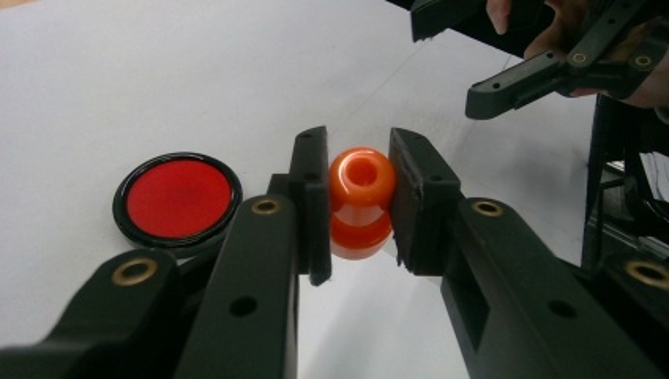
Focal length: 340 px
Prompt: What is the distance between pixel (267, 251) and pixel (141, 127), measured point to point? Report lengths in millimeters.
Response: 218 mm

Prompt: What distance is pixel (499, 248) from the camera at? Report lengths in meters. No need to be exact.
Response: 0.07 m

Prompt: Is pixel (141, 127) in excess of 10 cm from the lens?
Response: yes

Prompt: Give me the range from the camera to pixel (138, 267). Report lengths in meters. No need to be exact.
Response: 0.06 m

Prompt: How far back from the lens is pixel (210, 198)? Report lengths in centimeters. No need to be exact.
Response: 20 cm

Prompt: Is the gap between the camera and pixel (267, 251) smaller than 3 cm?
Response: no

